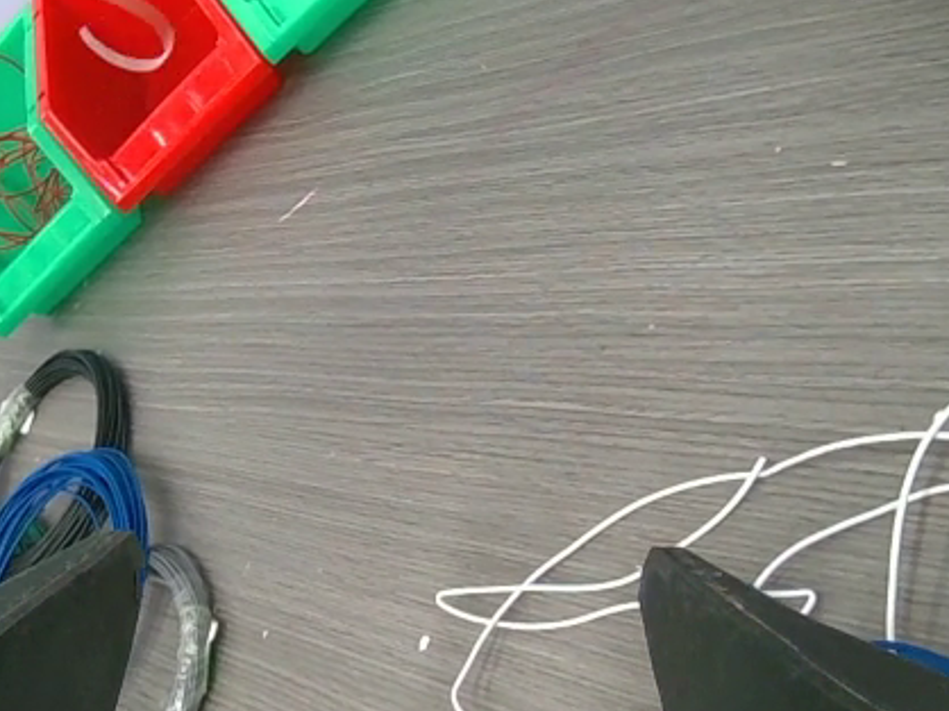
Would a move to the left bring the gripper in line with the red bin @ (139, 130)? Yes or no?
Yes

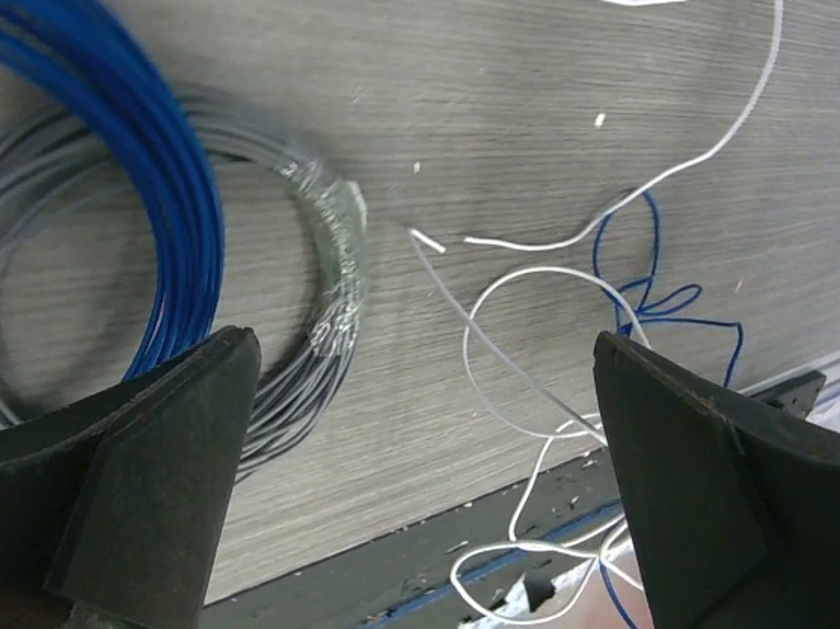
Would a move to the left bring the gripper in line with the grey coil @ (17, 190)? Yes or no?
Yes

